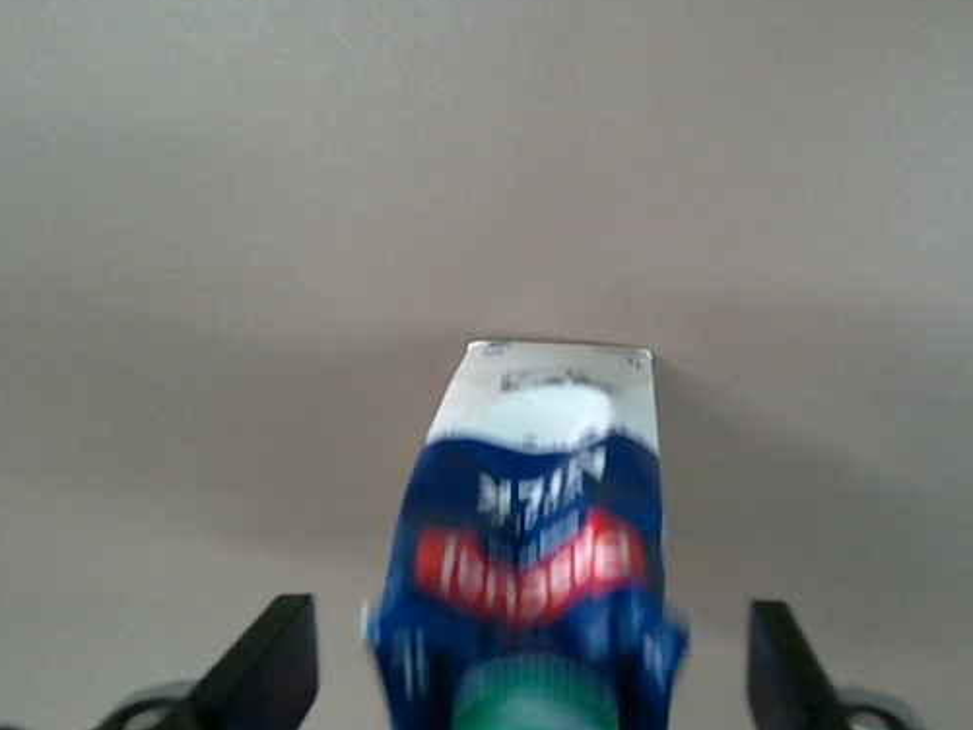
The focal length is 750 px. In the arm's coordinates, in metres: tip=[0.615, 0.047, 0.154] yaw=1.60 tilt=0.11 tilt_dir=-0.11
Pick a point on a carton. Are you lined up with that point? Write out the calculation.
Carton: pixel (544, 519)
Spot straight below the gripper: (540, 620)
Error right in the picture ≈ 0.002 m
Error up in the picture ≈ 0.020 m
Picture right, in the arm's axes = (cos(yaw), sin(yaw)) = (cos(1.60), sin(1.60)) = (-0.029, 1.000)
Picture up, in the arm's axes = (-sin(yaw), cos(yaw)) = (-1.000, -0.029)
Move = error right × picture right + error up × picture up = 0.002 × (-0.029, 1.000) + 0.020 × (-1.000, -0.029) = (-0.020, 0.001) m
Target = tip + move = (0.615, 0.047) + (-0.020, 0.001) = (0.595, 0.048) m
Length of the move = √((-0.020)² + 0.001²) = 0.02002 m
Lined up (within 0.02 m)? 0.02002 ≥ 0.02, so no
